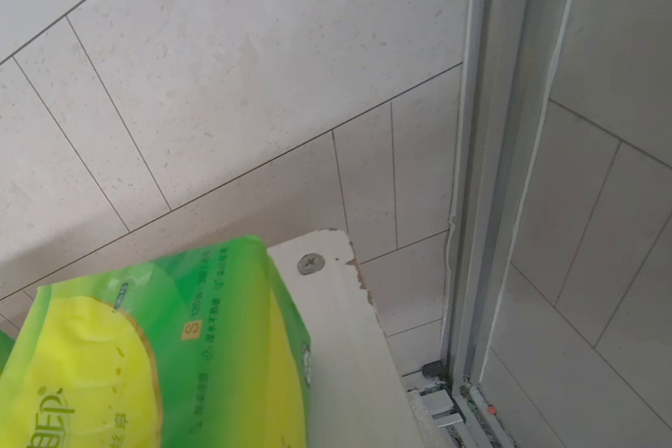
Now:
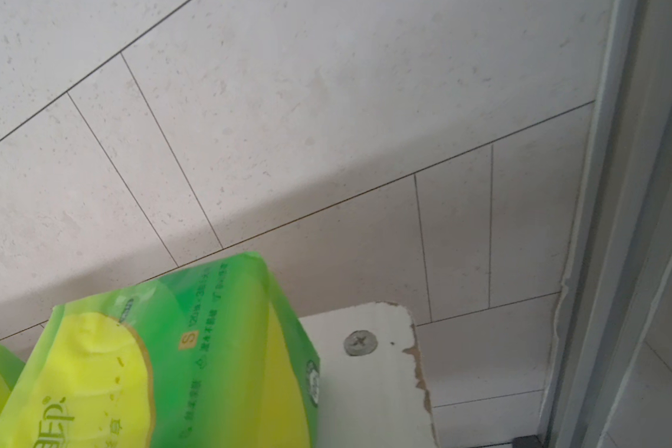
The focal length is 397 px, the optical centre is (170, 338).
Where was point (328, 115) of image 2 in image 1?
[260, 77]
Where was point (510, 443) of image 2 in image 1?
[421, 370]
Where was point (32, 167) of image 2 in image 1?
out of view
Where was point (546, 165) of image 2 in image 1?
[432, 119]
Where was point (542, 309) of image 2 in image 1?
[437, 245]
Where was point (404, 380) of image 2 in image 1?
[348, 285]
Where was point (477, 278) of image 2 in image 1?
[387, 222]
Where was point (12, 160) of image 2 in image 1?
out of view
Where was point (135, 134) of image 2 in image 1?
[84, 99]
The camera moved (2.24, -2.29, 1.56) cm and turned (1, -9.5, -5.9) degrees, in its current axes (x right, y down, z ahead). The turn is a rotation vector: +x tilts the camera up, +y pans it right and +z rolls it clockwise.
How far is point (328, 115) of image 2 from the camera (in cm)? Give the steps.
Same point in image 1: (260, 77)
Lens distortion: small, but non-square pixels can throw off triangulation
Estimated depth ≈ 21.6 cm
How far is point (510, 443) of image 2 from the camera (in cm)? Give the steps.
Same point in image 1: (421, 370)
Lens distortion: small, but non-square pixels can throw off triangulation
Estimated depth ≈ 41.2 cm
